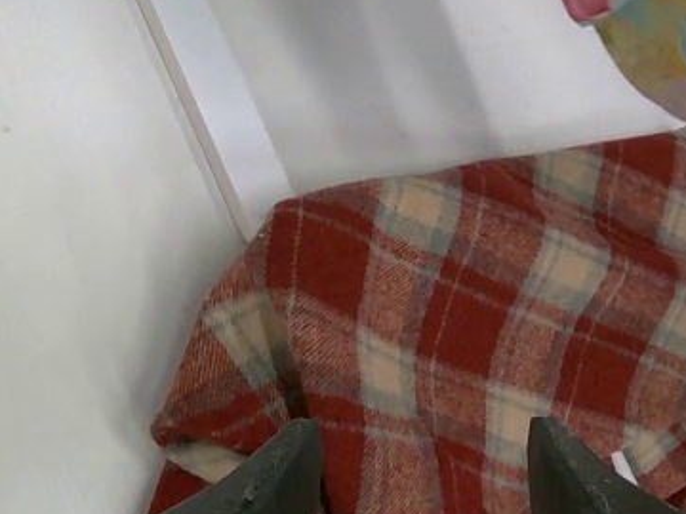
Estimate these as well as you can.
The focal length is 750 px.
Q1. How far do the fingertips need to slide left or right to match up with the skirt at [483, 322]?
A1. right 31 mm

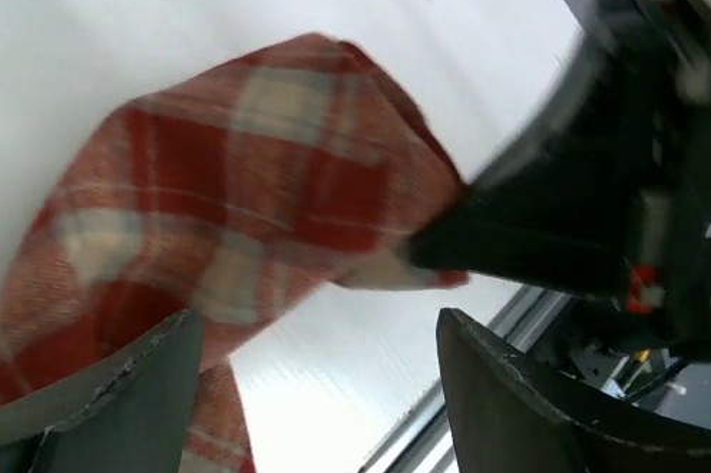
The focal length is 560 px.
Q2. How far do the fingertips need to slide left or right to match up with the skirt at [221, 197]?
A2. left 46 mm

